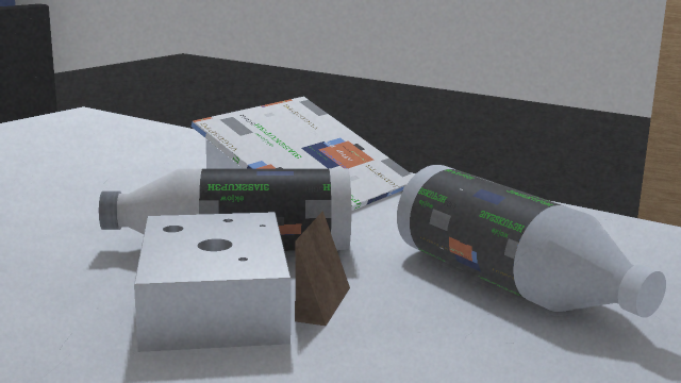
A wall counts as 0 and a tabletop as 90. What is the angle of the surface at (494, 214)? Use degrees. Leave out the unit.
46
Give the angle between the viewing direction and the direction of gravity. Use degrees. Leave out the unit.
72
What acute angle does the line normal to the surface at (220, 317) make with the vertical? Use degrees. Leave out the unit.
90
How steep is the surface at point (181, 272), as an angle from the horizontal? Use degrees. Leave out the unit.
0
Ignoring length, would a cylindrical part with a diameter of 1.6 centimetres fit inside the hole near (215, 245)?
yes
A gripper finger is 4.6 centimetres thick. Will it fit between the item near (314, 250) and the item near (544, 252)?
yes
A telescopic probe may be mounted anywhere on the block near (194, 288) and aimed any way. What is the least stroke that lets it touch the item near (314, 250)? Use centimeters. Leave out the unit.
0.6
